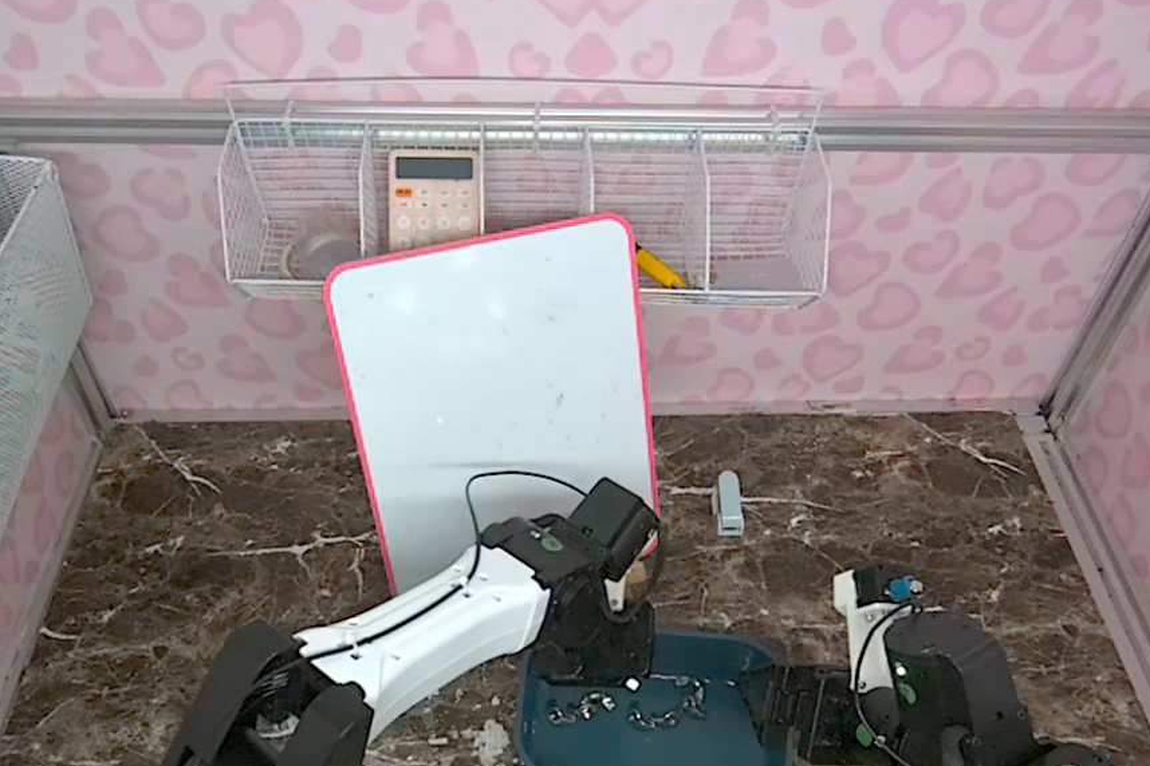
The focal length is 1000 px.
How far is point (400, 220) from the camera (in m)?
0.97
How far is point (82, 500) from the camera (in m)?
1.20
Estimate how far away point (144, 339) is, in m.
1.19
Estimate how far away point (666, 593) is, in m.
1.06
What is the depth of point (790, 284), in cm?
100.6
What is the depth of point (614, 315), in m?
0.91
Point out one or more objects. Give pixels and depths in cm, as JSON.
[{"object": "metal bowl in basket", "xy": [318, 253], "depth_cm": 94.8}, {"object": "pink calculator", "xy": [433, 192], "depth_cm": 96.2}]
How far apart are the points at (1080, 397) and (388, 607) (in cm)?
100.3
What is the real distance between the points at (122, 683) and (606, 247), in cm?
63.7
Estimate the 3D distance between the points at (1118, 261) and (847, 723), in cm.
71.3
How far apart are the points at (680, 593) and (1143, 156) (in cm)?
64.6
